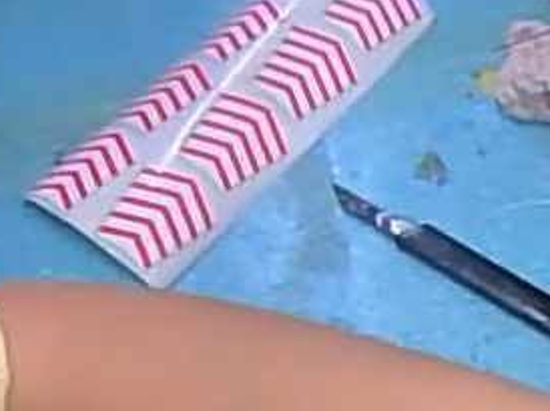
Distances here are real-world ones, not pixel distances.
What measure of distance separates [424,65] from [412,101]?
0.088 feet

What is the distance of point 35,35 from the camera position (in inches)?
24.13

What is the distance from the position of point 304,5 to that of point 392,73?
0.188ft

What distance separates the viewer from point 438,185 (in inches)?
21.09

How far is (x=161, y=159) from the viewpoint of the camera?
1.748ft

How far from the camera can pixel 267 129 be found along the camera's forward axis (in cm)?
55.0

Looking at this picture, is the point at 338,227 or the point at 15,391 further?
the point at 338,227

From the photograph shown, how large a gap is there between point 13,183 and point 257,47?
132 millimetres

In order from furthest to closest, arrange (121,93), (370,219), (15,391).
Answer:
1. (121,93)
2. (370,219)
3. (15,391)

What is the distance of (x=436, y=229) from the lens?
0.515m

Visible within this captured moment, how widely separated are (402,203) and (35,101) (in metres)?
0.193

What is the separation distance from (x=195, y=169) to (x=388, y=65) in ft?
0.390

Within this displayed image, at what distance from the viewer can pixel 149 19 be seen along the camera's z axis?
0.605m

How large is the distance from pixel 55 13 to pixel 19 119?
0.239 feet

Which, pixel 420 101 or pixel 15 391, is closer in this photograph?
pixel 15 391

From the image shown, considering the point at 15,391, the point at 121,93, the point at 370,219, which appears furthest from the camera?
the point at 121,93

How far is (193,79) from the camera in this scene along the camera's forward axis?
1.828 feet

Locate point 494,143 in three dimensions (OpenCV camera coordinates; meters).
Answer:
(0.103, -0.029, 0.548)

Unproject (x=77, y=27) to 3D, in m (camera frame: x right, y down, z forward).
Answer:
(-0.102, -0.092, 0.614)

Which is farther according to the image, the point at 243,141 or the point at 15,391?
the point at 243,141

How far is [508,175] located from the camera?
0.537m

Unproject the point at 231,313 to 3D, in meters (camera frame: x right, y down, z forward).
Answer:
(-0.011, 0.028, 0.305)

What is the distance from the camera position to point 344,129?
0.562 metres
